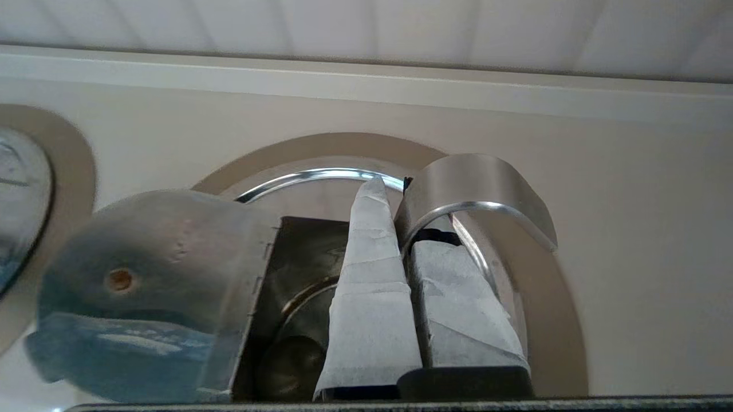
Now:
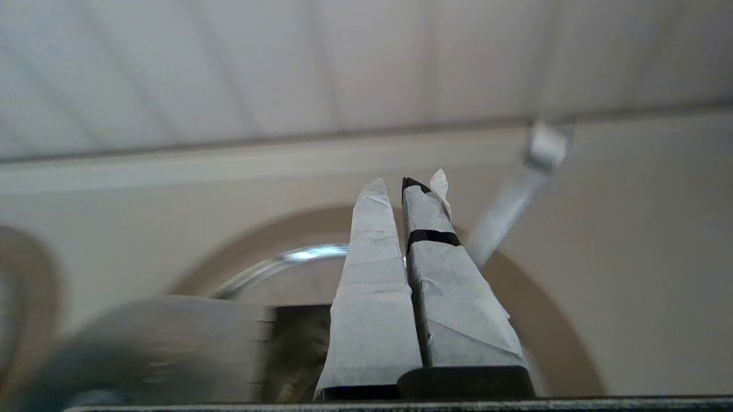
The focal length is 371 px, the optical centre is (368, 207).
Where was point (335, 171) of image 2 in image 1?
[361, 100]
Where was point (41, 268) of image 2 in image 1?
[74, 152]
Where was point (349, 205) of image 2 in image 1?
[371, 133]
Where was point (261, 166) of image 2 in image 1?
[289, 84]
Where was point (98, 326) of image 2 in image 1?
[126, 206]
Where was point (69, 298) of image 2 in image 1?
[99, 183]
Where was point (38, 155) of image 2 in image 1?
[75, 44]
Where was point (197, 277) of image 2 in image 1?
[218, 180]
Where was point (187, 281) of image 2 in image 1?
[208, 183]
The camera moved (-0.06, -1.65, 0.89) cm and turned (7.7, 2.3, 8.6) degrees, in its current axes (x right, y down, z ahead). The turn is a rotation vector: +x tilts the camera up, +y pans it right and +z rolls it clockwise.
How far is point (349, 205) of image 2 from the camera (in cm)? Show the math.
In image 1: (371, 133)
Lens distortion: small
With the camera's turn undone = (371, 133) rotated by (-7.7, -2.3, -8.6) degrees = (349, 185)
Shift in y = 185 − 205 = -20 px
Pixels from centre = 185 − 207 = -22 px
Depth = (focal length × move down − pixels from centre × move ahead) ÷ shift = (371 × (-1.65) − (-22) × 0.89) ÷ (-20) = (-612.15 − (-19.58)) ÷ (-20) = -592.57 ÷ (-20) = 29.6 cm
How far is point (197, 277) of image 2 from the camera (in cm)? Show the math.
In image 1: (218, 180)
Lens distortion: small
With the camera's turn undone = (218, 180) rotated by (-7.7, -2.3, -8.6) degrees = (201, 254)
Shift in y = 254 − 277 = -23 px
Pixels from centre = 254 − 207 = 47 px
Depth = (focal length × move down − pixels from centre × move ahead) ÷ shift = (371 × (-1.65) − 47 × 0.89) ÷ (-23) = (-612.15 − 41.83) ÷ (-23) = -653.98 ÷ (-23) = 28.4 cm
